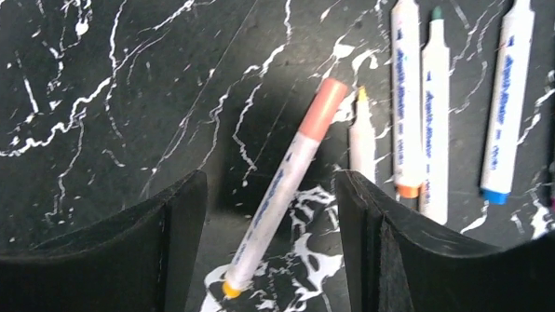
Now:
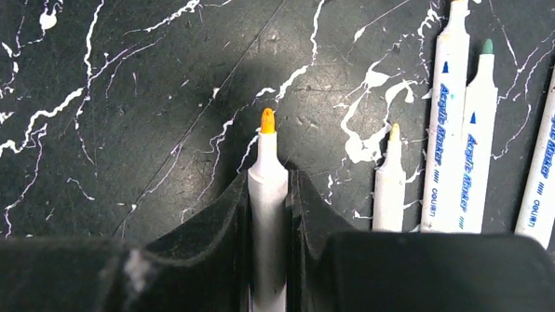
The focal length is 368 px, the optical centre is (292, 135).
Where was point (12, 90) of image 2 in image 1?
[59, 84]
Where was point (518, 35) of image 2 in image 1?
[466, 2]
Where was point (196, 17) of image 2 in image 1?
[192, 14]
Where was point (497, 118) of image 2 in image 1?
[455, 76]
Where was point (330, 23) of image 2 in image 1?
[299, 8]
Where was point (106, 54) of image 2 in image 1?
[126, 50]
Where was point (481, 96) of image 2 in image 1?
[434, 56]
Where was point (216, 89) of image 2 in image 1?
[212, 70]
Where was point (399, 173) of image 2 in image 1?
[369, 129]
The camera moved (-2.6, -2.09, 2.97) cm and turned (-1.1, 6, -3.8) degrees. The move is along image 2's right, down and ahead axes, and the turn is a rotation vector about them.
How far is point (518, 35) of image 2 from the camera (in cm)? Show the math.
Match in image 1: (466, 2)
Lens distortion: small
With the camera's turn undone = (466, 2) rotated by (1.1, -6, 3.8) degrees = (430, 10)
Disparity in x = 430 - 518 = -88 px
Pixels from centre = 430 - 292 = 138 px
Depth = (focal length * move right - pixels from centre * move ahead) / disparity = (368 * (-2.6) - 138 * 2.97) / (-88) = (-956.8 - 409.86) / (-88) = -1366.66 / (-88) = 15.5 cm
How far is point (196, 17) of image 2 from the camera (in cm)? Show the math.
Match in image 1: (192, 14)
Lens distortion: small
With the camera's turn undone = (192, 14) rotated by (1.1, -6, 3.8) degrees = (157, -6)
Disparity in x = 157 - 196 = -39 px
Pixels from centre = 157 - 292 = -135 px
Depth = (focal length * move right - pixels from centre * move ahead) / disparity = (368 * (-2.6) - (-135) * 2.97) / (-39) = (-956.8 - (-400.95)) / (-39) = -555.85 / (-39) = 14.3 cm
